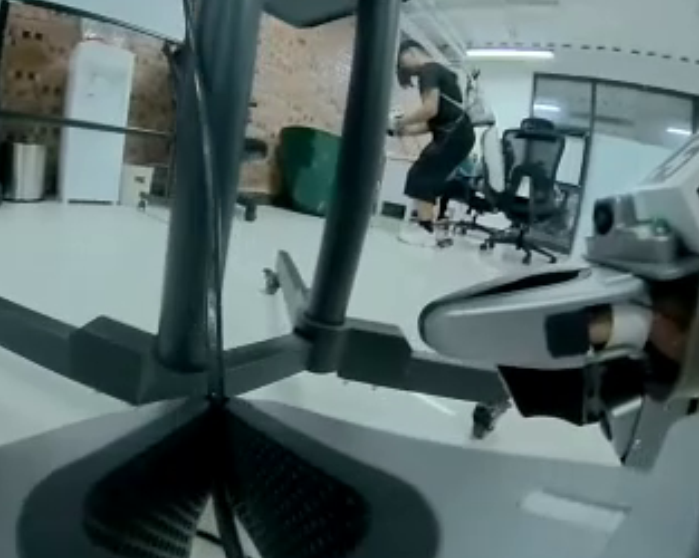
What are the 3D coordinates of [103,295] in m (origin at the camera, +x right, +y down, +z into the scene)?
(-0.472, 0.046, 0.544)

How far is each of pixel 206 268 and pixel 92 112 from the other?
1.624 metres

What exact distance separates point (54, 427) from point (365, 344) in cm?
36.3

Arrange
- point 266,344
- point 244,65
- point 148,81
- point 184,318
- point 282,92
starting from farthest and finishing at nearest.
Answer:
1. point 282,92
2. point 148,81
3. point 266,344
4. point 184,318
5. point 244,65

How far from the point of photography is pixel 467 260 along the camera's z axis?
6.967 ft

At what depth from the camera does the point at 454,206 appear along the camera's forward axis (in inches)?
171.12

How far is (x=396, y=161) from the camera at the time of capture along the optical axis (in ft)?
13.938

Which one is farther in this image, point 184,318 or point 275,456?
point 184,318

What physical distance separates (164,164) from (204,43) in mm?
2105

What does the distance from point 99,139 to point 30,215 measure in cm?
57.7

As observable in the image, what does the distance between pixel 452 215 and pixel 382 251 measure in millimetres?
2902

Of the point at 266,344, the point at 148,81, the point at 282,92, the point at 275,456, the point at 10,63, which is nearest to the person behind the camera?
the point at 275,456

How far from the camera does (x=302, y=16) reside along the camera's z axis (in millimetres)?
488

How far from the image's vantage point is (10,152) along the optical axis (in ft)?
3.006

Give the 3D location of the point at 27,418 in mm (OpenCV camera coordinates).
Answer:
(-320, 169, 239)

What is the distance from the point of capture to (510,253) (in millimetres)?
2976

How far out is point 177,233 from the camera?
0.209 m

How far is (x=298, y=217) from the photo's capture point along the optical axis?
239.2 centimetres

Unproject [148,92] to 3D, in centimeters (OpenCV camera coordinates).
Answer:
(-116.6, -117.8, 162.6)

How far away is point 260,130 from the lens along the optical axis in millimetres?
2474

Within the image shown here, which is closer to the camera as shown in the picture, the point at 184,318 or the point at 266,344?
the point at 184,318

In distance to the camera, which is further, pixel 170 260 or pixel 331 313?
pixel 331 313

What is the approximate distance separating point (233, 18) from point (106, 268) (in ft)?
2.360
